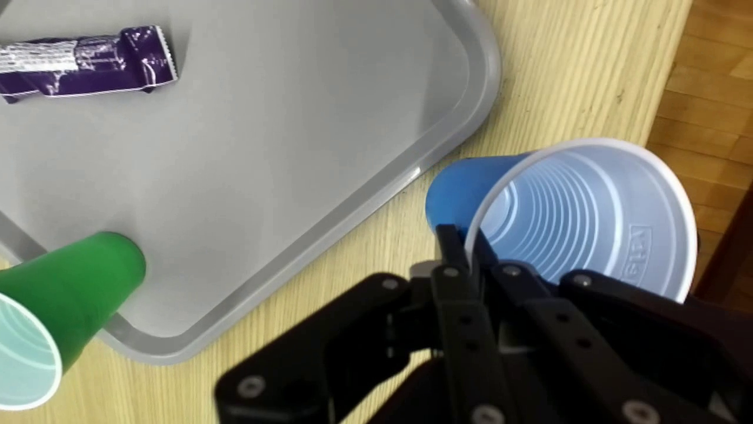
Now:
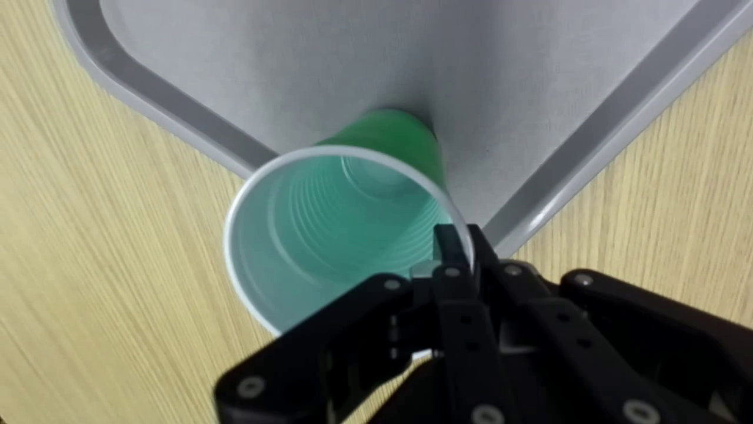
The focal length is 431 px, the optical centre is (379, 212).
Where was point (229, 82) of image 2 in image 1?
[1, 178]
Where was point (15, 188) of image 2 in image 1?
out of view
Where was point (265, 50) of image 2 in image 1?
[33, 166]
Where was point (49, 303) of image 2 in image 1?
out of view
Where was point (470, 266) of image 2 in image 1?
on the gripper
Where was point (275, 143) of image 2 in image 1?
[31, 226]
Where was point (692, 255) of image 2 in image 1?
hidden
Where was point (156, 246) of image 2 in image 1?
out of view
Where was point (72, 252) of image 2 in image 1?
out of view
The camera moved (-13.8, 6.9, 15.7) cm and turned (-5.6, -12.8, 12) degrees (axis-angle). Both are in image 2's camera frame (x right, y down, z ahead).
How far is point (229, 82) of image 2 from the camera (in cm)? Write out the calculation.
Match in image 1: (1, 178)
Lens distortion: small
Without the rotation = (1, 178) rotated by (5.6, 12.8, -12) degrees = (141, 203)
Disparity in y = 203 − 82 = 121 px
Pixels from centre = 203 − 212 = -9 px
Depth = (focal length × move down − pixels from centre × move ahead) / disparity = (431 × 6.9 − (-9) × 15.7) / 121 = (2973.9 − (-141.3)) / 121 = 3115.2 / 121 = 25.7 cm
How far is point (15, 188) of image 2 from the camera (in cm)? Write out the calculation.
Match in image 1: out of view, so can't triangulate
Depth ≈ 32.5 cm
